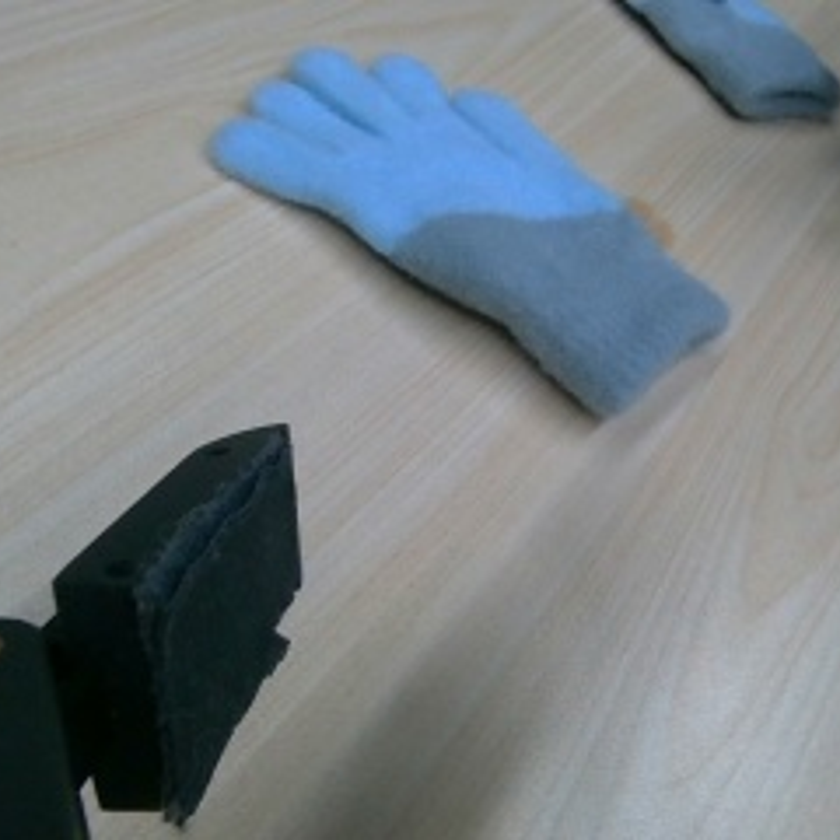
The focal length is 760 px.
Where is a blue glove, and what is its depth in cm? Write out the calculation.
Location: (428, 166)
Edge pixels: (280, 81), (691, 348)
Apparent size = sqrt((691 - 280)^2 + (348 - 81)^2) = 490 px
Actual size ≈ 13.0 cm
Distance = focal length * actual size / apparent size = 760 * 13.0 / 490 = 20.2 cm
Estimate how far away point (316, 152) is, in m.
0.190
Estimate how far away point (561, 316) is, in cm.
17.0
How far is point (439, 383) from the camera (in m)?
0.172
